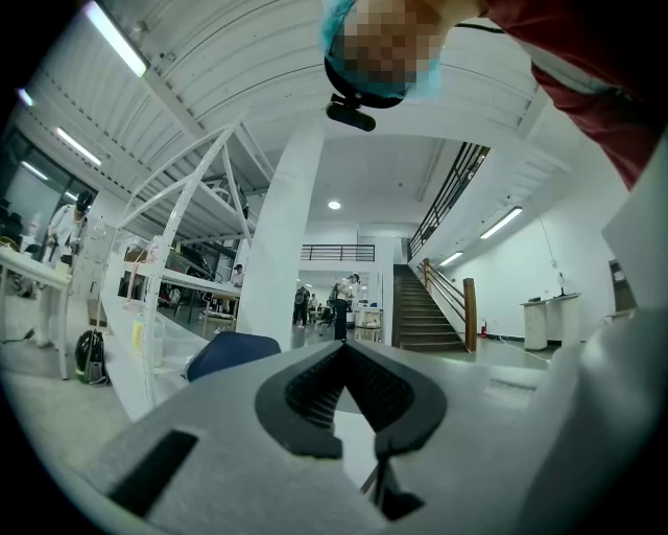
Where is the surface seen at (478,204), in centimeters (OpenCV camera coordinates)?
(258.9, -112.6, 219.8)

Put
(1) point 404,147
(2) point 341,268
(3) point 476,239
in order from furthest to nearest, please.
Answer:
(2) point 341,268
(1) point 404,147
(3) point 476,239

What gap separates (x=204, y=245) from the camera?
193.60 inches

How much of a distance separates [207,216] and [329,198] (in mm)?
6246

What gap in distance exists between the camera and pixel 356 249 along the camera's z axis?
6.679 meters

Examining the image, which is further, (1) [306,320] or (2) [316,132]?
(1) [306,320]

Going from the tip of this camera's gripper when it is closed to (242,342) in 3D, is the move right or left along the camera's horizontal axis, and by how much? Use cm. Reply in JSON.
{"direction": "left", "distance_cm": 41.1}

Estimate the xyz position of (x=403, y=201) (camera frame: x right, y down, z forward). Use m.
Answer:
(2.989, -2.912, 6.503)

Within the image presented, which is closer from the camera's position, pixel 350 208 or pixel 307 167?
pixel 307 167

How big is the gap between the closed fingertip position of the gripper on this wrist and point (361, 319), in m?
2.841

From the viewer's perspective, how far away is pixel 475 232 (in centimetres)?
307.0

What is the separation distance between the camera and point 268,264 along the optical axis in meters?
0.792

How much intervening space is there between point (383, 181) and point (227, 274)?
24.814 feet

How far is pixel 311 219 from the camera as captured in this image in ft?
24.161

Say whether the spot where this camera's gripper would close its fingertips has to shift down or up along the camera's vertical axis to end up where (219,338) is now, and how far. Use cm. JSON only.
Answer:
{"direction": "down", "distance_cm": 26.1}

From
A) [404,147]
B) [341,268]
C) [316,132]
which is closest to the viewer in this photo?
[316,132]

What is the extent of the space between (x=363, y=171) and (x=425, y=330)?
531.3cm

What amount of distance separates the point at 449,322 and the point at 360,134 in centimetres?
347.2

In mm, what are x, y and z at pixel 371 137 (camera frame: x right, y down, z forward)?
(1018, -3841, 3892)

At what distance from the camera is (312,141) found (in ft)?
3.648

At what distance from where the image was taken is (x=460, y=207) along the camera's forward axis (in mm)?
2538

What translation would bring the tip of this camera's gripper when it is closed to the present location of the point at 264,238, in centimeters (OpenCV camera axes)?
(-41.6, -20.6, 72.7)

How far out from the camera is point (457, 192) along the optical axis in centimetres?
268.2

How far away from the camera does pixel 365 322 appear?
2.699 m

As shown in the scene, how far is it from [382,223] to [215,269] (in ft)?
24.649

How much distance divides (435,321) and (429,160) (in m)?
5.138

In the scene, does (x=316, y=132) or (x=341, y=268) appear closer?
(x=316, y=132)
